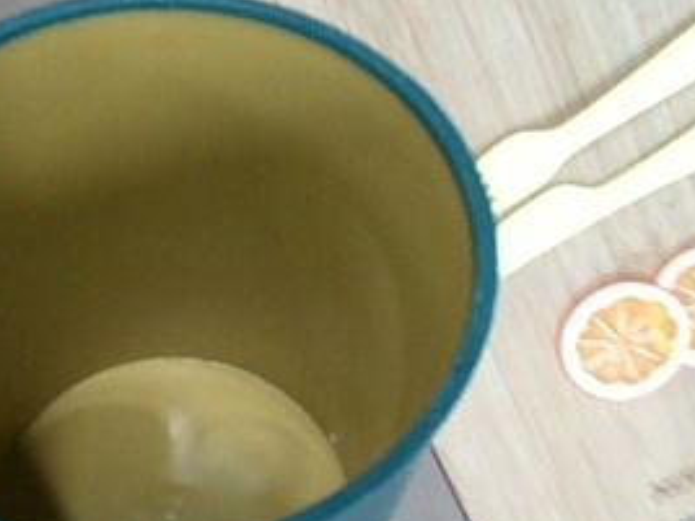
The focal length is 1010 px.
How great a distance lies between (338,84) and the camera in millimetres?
147

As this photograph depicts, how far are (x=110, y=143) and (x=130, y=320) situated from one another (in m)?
0.048

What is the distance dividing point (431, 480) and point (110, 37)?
1.303ft

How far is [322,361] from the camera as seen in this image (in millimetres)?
192

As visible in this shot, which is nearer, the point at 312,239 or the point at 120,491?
the point at 312,239

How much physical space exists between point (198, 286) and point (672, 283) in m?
0.349

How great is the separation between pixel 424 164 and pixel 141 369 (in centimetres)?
9.1

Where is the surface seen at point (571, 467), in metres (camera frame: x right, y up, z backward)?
(0.109, -0.103, -0.508)

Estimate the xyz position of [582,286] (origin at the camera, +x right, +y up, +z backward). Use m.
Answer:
(0.106, -0.014, -0.486)

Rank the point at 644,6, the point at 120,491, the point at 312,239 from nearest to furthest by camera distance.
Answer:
the point at 312,239 → the point at 120,491 → the point at 644,6

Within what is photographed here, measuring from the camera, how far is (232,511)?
0.199 metres

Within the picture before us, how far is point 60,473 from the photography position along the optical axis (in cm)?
19.6

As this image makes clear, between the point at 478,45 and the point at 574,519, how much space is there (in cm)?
23.8

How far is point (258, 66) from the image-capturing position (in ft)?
0.488

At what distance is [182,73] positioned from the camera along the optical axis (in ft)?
0.492

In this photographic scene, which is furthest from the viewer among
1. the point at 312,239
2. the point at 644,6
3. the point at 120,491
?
the point at 644,6

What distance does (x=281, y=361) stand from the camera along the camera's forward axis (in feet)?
0.662

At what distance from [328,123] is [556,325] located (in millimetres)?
353

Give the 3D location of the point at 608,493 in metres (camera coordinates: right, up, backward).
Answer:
(0.129, -0.118, -0.517)

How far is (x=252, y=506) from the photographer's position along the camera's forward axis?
0.656ft

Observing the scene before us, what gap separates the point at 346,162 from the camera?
0.155m
